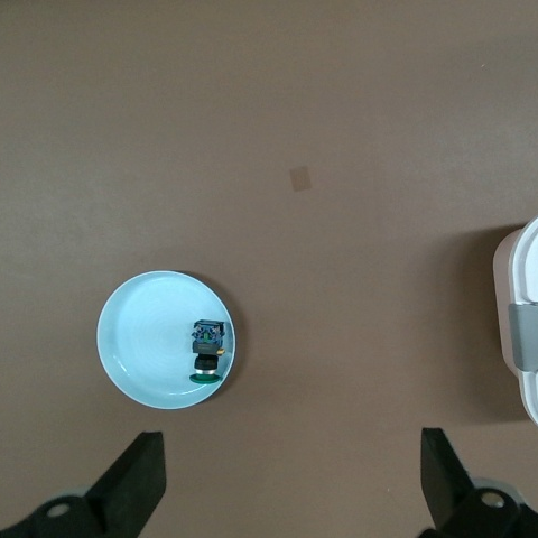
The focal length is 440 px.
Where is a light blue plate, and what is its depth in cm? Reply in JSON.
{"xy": [148, 316], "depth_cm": 58.3}
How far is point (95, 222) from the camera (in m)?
0.577
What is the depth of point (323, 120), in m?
0.549
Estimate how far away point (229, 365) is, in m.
0.567
